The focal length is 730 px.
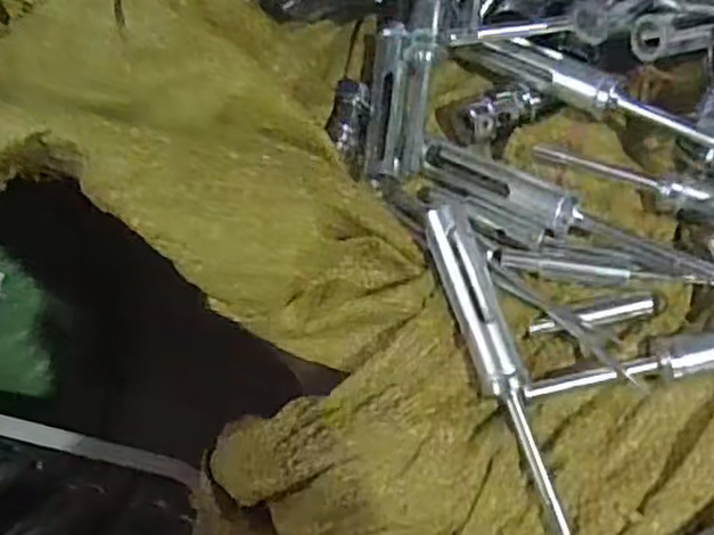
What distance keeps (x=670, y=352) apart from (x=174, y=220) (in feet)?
0.63

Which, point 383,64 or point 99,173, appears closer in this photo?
point 99,173

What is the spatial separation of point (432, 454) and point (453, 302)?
0.06 metres

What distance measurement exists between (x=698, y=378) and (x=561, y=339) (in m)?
0.06

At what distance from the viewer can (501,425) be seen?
11.06 inches

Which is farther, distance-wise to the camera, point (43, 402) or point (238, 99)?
point (43, 402)

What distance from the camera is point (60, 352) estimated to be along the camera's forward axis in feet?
2.56

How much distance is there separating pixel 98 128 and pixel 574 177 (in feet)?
0.63

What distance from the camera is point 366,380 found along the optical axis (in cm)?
27.5

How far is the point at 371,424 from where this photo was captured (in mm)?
273

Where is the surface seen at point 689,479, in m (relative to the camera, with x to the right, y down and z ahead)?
(0.122, 0.078, 0.270)

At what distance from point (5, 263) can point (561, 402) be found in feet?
1.84

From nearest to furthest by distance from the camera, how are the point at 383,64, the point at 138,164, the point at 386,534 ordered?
the point at 138,164 < the point at 386,534 < the point at 383,64

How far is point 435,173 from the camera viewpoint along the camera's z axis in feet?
1.04

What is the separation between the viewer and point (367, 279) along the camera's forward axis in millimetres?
297

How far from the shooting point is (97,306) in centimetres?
79.5

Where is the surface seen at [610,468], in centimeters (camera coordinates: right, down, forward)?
(9.7, 7.7, 28.0)

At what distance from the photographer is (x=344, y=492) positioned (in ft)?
0.90

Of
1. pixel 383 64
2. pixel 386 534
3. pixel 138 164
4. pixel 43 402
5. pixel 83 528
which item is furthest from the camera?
pixel 43 402

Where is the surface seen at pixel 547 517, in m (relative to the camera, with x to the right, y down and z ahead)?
(0.071, 0.093, 0.273)

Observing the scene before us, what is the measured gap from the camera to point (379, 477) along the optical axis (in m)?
0.27

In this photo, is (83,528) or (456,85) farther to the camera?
(83,528)

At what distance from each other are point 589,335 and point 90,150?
20.0 centimetres
